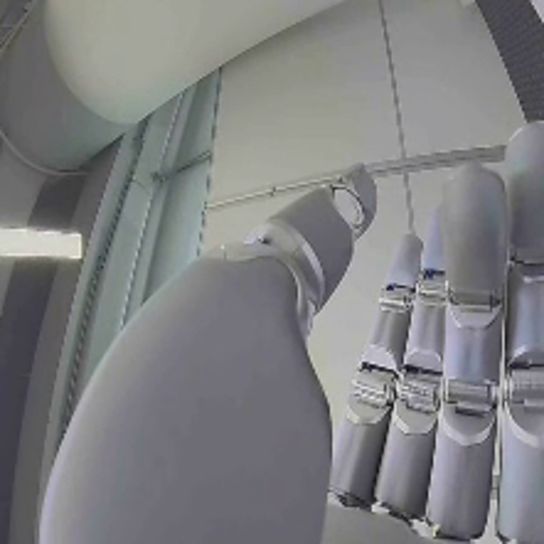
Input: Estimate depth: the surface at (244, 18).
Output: Approx. 4 ft.
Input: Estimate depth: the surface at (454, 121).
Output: Approx. 4 ft.
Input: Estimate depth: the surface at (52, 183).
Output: Approx. 7 ft.
